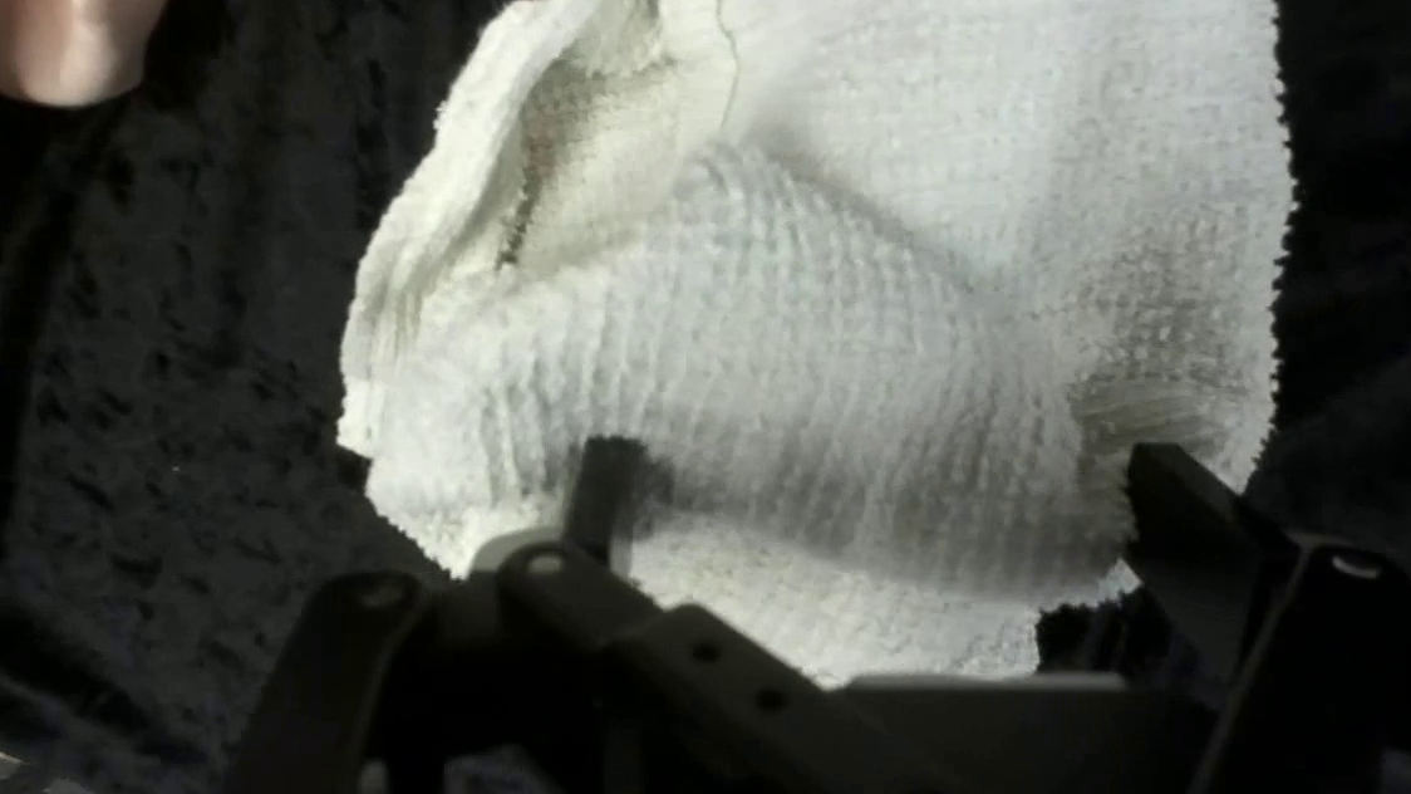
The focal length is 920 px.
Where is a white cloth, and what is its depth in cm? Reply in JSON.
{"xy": [839, 211], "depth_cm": 15.0}
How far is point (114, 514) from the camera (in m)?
0.272
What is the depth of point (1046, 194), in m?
0.158
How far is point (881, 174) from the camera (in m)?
0.158
